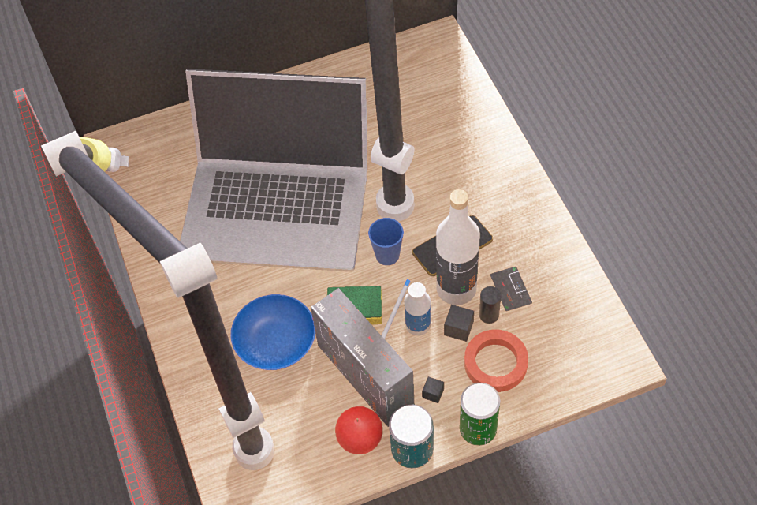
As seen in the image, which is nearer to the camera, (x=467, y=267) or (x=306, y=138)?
(x=467, y=267)

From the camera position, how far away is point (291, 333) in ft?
6.98

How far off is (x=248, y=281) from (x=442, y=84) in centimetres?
61.1

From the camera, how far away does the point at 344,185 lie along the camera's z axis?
2.29 meters

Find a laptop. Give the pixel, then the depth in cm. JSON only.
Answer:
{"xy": [277, 168], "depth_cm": 231.9}

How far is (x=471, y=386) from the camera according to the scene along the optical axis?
1.93 meters

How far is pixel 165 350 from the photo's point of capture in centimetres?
212.4

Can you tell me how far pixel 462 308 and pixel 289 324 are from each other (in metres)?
0.32

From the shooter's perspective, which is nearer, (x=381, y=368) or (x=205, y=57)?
(x=381, y=368)

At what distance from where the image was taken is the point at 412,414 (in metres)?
1.92

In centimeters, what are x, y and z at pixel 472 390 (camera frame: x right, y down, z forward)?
(15.8, 23.2, 192.0)

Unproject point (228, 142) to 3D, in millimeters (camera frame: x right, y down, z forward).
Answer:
(-301, -220, 2297)

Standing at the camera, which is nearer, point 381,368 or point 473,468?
point 381,368

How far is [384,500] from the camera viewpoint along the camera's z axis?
278.2 centimetres

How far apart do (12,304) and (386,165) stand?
1461mm

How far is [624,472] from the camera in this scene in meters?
2.79

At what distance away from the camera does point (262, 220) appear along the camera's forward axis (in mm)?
2254

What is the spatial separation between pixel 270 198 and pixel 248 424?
572 mm
